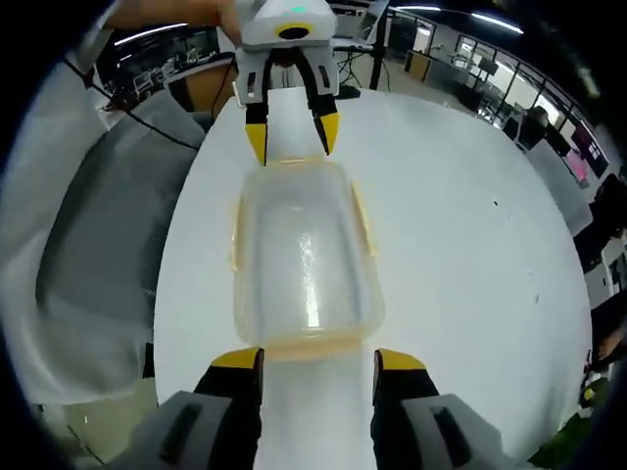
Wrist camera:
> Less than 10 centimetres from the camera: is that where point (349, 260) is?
Nope
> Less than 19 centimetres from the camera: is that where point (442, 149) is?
Nope
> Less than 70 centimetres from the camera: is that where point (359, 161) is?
Yep
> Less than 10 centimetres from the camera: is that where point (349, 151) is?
Nope
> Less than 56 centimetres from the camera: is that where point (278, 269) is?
Yep
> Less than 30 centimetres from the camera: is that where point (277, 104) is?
Nope
